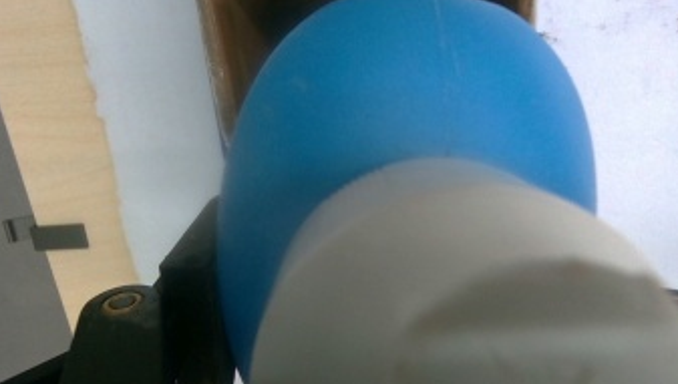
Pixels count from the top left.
The point at column 117, row 5 has a depth from the camera of 11.4 inches.
Checking the point at column 614, row 5 against the point at column 1, row 366, the farther from the camera turns out to be the point at column 1, row 366.
The point at column 109, row 348 has a depth from the camera of 2.7 inches.
The z-distance from the camera to the point at column 53, row 17 is 11.8 inches.
